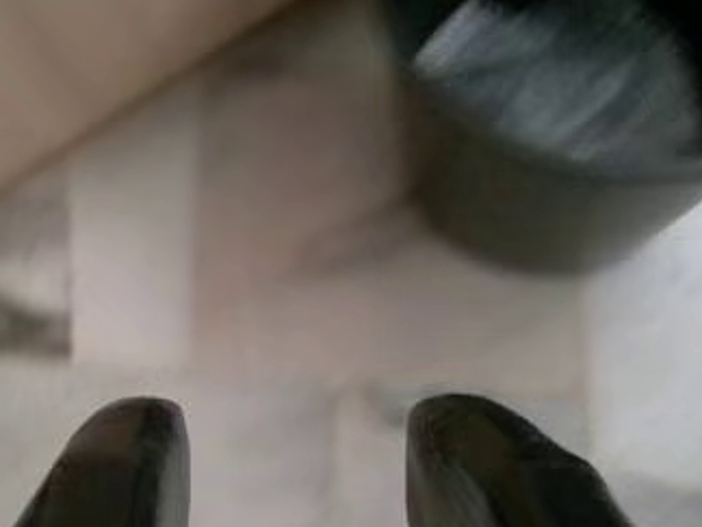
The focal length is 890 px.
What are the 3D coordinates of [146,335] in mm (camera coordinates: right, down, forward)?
(-182, 63, 764)

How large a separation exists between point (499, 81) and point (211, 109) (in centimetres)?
27.0

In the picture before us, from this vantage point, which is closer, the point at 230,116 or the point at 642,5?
the point at 642,5

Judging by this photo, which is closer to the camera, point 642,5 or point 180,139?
point 642,5

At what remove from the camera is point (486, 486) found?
0.243 feet

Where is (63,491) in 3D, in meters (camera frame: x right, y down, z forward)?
(-0.023, 0.019, 0.068)

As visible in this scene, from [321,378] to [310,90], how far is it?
0.278m

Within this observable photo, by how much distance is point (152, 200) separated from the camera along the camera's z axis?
80.8 cm

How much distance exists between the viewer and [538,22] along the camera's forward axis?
73.9cm

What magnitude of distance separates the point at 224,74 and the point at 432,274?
0.912 ft

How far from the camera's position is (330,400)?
2.419 ft

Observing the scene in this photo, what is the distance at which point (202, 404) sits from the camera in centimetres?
73.9

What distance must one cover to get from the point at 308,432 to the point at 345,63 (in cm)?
35.1

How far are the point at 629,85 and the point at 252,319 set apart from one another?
0.347 meters

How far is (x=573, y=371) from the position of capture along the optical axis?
72.6 centimetres

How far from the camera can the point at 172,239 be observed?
0.796 metres

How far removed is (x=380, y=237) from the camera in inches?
31.36

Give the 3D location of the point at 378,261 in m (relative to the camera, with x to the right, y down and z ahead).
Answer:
(0.022, -0.001, 0.788)

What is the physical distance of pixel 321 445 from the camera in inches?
28.43

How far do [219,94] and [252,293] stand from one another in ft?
0.662
